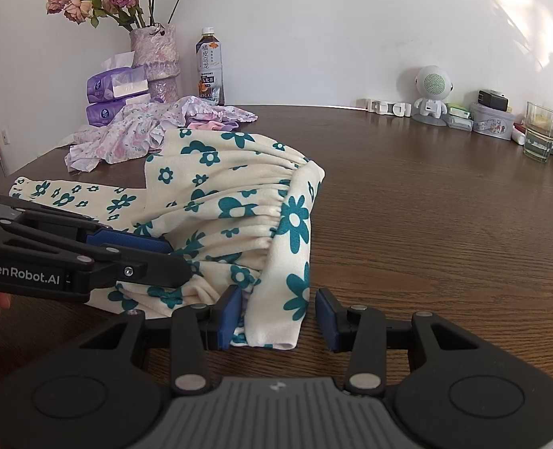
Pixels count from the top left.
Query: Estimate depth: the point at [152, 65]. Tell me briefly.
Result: 60.7 cm, roughly.
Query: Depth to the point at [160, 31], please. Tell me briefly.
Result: 57.6 cm, roughly.
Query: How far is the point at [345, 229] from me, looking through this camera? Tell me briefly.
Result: It's about 24.0 cm away.
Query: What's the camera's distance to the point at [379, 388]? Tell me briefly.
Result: Close to 5.4 cm.
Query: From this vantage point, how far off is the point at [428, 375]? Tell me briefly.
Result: Its depth is about 5.4 cm.
